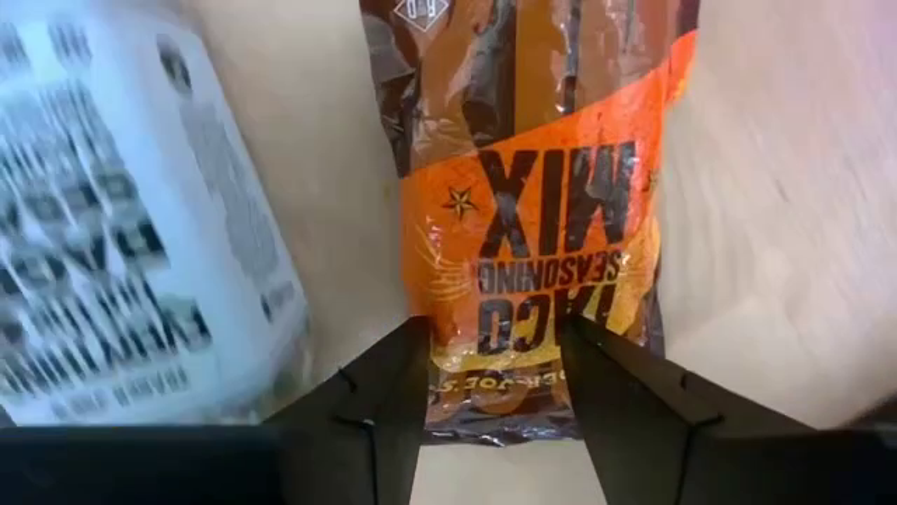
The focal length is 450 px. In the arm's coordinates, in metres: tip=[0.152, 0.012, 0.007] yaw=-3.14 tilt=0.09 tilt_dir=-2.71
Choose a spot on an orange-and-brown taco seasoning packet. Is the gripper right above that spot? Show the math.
Orange-and-brown taco seasoning packet: pixel (540, 240)
Where the gripper would land: (494, 333)
Offset right in the image: about 0.006 m
Offset up in the image: about 0.027 m
Image right, in the arm's axes = (cos(yaw), sin(yaw)) = (cos(-3.14), sin(-3.14)) = (-1.000, -0.002)
Image up, in the arm's axes = (-sin(yaw), cos(yaw)) = (0.002, -1.000)
Move = offset right * image right + offset up * image up = 0.006 * (-1.000, -0.002) + 0.027 * (0.002, -1.000) = (-0.006, -0.027) m
Goal = tip + move = (0.152, 0.012) + (-0.006, -0.027) = (0.146, -0.015) m
Distance to move = sqrt((-0.006)^2 + (-0.027)^2) = 0.028 m
Lined up (within 0.02 m)? 0.028 >= 0.02, so no
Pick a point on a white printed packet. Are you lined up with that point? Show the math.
White printed packet: pixel (126, 240)
Where the gripper would land: (494, 333)
Offset right in the image: about -0.061 m
Offset up in the image: about 0.033 m
Image right, in the arm's axes = (cos(yaw), sin(yaw)) = (cos(-3.14), sin(-3.14)) = (-1.000, -0.002)
Image up, in the arm's axes = (-sin(yaw), cos(yaw)) = (0.002, -1.000)
Move = offset right * image right + offset up * image up = -0.061 * (-1.000, -0.002) + 0.033 * (0.002, -1.000) = (0.061, -0.033) m
Goal = tip + move = (0.152, 0.012) + (0.061, -0.033) = (0.213, -0.021) m
Distance to move = sqrt(0.061^2 + (-0.033)^2) = 0.069 m
Lined up (within 0.02 m)? 0.069 >= 0.02, so no
